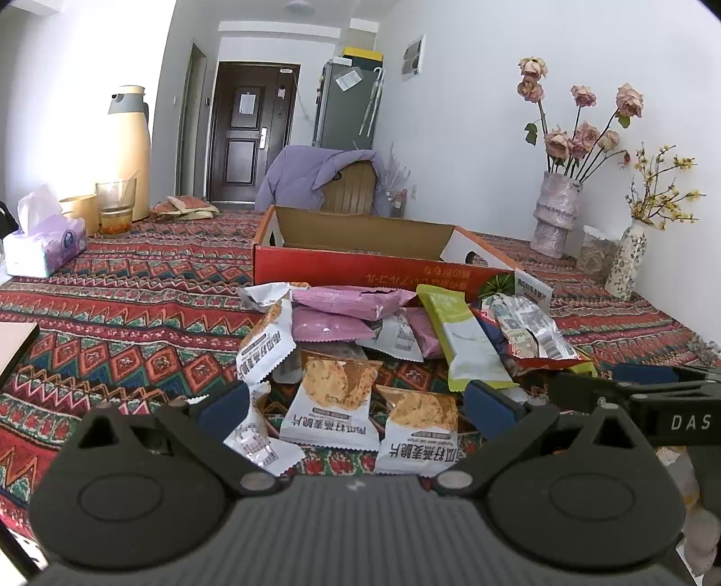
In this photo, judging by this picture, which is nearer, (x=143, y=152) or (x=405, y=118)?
(x=143, y=152)

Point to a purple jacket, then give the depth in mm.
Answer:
(325,176), 1316 mm

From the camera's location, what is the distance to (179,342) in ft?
0.892

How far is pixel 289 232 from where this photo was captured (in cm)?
54.6

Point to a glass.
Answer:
(115, 208)

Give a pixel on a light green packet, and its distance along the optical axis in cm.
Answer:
(469, 343), 27.0 cm

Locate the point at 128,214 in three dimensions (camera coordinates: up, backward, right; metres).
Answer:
(0.165, -0.521, -0.438)

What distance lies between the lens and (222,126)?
4.076 meters

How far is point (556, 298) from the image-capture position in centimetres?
52.5

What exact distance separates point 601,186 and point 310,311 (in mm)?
937

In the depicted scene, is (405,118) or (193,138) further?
(193,138)

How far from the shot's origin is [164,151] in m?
2.552

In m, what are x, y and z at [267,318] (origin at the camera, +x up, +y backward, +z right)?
(-0.013, -0.247, -0.068)

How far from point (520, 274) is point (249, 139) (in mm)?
4834

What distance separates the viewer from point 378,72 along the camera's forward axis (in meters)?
2.738

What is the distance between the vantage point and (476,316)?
32.0cm

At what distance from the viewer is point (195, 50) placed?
265.8 cm

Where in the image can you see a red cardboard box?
(379, 271)

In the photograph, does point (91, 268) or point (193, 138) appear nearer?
point (91, 268)

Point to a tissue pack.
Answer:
(45,241)

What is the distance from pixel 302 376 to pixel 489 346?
0.157 metres

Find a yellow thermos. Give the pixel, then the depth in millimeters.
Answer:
[129, 149], 539 millimeters

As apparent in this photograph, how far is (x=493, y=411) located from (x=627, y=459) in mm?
60
